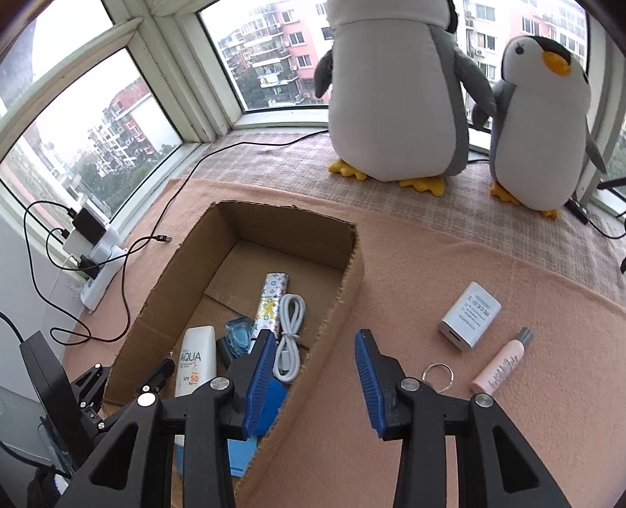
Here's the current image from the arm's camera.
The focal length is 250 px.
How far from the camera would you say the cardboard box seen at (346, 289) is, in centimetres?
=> 16.9 cm.
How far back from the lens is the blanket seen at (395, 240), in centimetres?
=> 24.5 cm, roughly.
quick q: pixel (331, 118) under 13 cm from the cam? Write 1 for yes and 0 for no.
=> 0
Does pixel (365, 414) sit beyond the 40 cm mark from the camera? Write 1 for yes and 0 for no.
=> 0
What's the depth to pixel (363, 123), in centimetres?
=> Around 24.5 cm.
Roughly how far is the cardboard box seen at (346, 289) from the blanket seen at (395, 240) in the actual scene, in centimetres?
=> approx 10.4 cm
